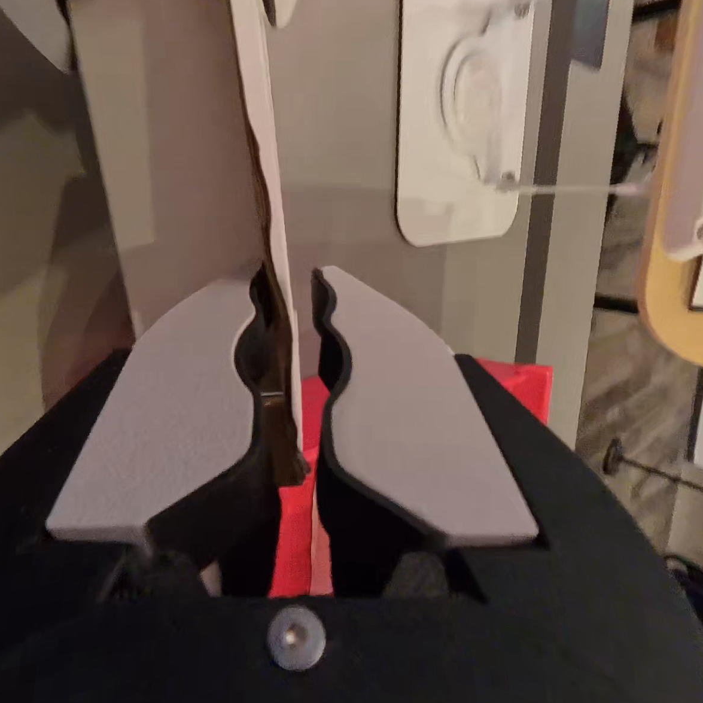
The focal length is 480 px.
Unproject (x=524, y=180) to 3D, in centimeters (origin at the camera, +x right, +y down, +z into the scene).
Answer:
(16.5, -17.3, 48.5)

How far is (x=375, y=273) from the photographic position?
360 mm

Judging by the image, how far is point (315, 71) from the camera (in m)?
0.279

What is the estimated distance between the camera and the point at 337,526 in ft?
0.258

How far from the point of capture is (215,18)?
11.8 cm

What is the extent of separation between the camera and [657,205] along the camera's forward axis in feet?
0.901

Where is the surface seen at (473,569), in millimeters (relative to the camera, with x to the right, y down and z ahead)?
(14, 26, 65)

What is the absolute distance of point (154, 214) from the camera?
126 millimetres

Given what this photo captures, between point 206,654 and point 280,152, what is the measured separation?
273 mm

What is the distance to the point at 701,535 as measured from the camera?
16.075 feet

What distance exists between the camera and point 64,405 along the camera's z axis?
0.077 metres

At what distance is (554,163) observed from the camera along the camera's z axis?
520mm

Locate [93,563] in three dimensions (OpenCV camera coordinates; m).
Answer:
(-0.032, 0.026, 0.058)
